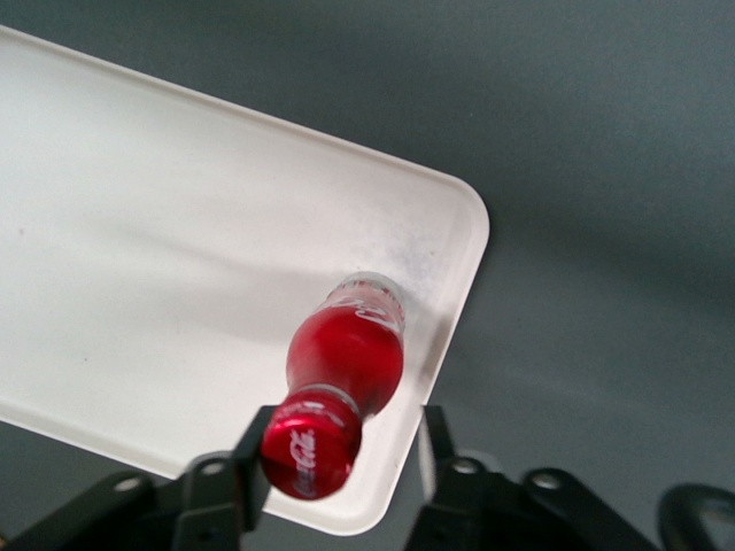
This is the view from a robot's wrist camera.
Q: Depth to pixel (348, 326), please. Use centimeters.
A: 17.8
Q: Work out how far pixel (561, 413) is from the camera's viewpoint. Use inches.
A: 12.3
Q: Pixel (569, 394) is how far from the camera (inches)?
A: 12.2
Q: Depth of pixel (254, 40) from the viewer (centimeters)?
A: 28.7
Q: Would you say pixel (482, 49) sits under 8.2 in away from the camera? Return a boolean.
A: False
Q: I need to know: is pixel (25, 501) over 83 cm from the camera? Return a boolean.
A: False
